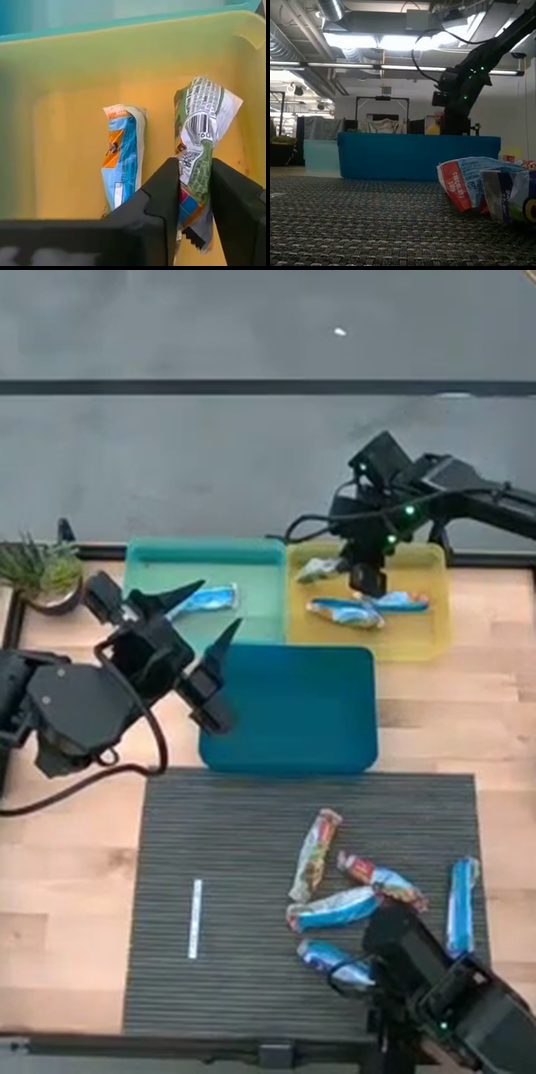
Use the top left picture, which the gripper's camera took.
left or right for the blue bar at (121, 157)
It's left for the blue bar at (121, 157).
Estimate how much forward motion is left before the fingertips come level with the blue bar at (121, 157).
2 in along the approach axis.
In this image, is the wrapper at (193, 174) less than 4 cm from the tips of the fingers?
Yes.
